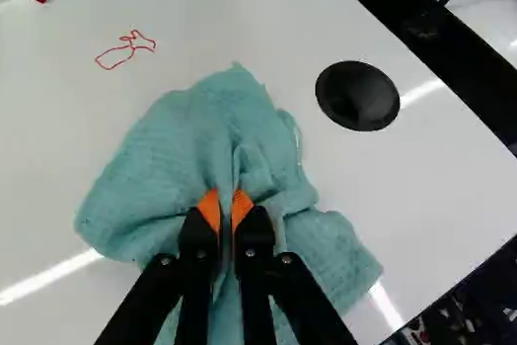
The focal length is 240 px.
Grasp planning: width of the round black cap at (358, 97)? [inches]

Approximately 3.5 inches

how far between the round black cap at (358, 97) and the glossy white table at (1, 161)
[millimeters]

Approximately 370 millimeters

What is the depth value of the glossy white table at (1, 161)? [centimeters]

Approximately 22.8 centimeters

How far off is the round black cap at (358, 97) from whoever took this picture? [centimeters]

Approximately 25.2 centimeters

